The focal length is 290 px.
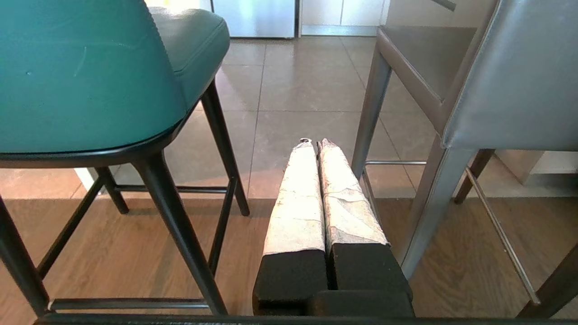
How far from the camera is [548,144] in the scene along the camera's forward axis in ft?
1.225

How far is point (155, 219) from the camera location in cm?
91.6

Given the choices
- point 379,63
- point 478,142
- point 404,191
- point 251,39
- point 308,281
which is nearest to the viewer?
point 308,281

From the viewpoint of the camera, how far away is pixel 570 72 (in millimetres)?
311

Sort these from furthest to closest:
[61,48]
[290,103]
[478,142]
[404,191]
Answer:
1. [290,103]
2. [404,191]
3. [478,142]
4. [61,48]

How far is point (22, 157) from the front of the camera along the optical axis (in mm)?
331

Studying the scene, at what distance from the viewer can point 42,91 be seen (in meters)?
0.263

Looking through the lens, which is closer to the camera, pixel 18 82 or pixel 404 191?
pixel 18 82

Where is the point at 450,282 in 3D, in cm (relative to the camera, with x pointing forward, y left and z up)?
(78.8, -43.9, -31.8)

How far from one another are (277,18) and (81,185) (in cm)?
169.6

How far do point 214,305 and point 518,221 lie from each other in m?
0.963

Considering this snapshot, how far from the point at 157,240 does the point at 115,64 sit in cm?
70.6

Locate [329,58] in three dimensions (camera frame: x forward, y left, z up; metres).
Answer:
(1.949, -0.269, 0.716)

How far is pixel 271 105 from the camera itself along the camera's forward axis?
4.889 ft

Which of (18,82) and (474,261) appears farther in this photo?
(474,261)

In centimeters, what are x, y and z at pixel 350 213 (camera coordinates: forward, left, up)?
(9.1, -1.9, -1.5)

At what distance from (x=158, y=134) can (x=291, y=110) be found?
114.3 cm

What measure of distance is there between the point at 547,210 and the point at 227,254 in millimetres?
1060

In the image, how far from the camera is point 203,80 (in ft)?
1.415

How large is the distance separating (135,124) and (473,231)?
0.981 meters

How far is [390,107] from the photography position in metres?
1.481

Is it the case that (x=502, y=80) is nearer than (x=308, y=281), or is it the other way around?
(x=308, y=281)

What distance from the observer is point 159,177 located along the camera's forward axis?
0.416 metres
